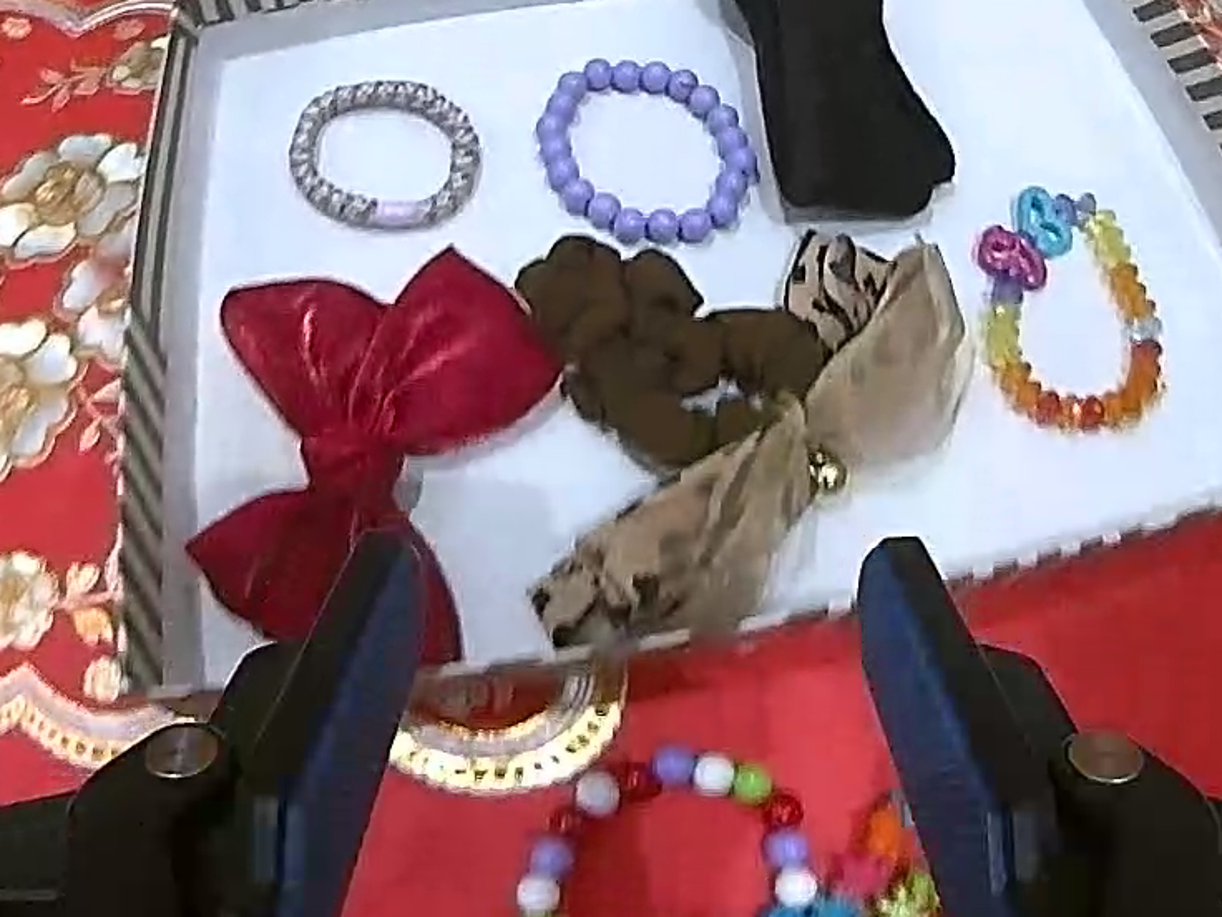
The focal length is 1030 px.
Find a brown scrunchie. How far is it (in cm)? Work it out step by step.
Location: (645, 353)
Opposite edges: (520, 293), (769, 412)
Size in the image = √((769 − 520)² + (412 − 293)²) = 276 px
Physical size ≈ 6.8 cm
Depth = focal length × physical size ÷ size in the image = 1030 × 6.8 ÷ 276 = 25.4 cm
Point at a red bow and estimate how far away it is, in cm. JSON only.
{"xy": [377, 382], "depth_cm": 24.3}
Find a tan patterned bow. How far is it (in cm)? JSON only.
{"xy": [681, 563], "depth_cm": 20.9}
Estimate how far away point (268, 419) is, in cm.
26.1
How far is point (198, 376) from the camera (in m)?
0.267
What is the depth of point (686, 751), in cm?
21.4
